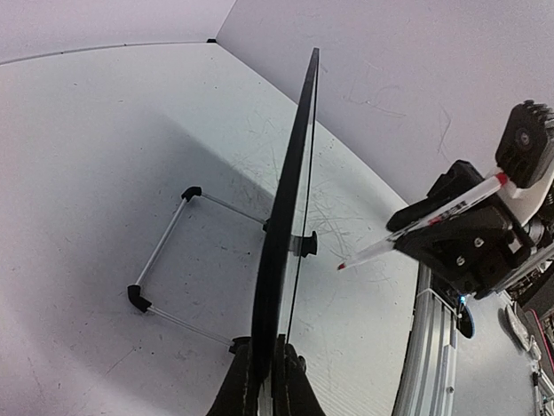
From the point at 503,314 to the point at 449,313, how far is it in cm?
34.2

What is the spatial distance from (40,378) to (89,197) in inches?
7.10

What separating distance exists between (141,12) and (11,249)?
0.522 m

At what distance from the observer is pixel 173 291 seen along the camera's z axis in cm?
26.0

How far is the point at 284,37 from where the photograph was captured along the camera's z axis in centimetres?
66.4

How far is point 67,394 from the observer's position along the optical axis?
153mm

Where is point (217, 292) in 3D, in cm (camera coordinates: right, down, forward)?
(-5.8, 8.3, 28.6)

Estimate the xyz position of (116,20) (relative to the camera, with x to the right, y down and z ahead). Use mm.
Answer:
(-307, -358, 446)

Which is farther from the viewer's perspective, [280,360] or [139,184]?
[139,184]

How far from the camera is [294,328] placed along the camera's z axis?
30.4 cm

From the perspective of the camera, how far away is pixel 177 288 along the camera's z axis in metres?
0.263

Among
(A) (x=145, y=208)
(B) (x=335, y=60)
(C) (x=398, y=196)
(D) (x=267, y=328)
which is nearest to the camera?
(D) (x=267, y=328)

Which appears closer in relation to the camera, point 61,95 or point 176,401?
point 176,401

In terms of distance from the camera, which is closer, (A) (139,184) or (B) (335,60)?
(A) (139,184)

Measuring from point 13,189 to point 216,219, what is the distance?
22.8 cm

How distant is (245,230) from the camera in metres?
0.358

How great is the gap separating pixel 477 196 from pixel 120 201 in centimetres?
31.8

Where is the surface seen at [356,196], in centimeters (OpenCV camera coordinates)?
(15.1, -2.1, 56.2)

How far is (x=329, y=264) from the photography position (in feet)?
1.313

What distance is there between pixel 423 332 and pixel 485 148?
430mm

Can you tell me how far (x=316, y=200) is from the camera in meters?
0.481

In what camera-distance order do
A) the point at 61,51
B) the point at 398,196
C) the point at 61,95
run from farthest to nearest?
the point at 398,196 > the point at 61,51 > the point at 61,95

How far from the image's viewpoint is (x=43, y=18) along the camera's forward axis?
309 millimetres
